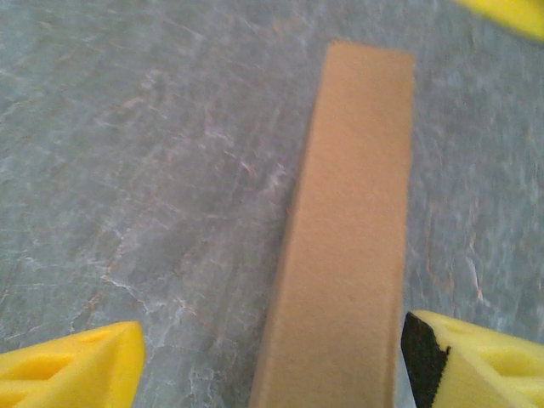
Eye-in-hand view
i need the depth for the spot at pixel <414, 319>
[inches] 3.4
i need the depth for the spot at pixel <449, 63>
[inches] 14.4
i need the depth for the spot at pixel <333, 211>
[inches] 5.0
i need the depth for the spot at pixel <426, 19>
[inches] 15.3
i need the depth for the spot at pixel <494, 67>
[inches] 14.6
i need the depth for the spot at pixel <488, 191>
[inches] 12.0
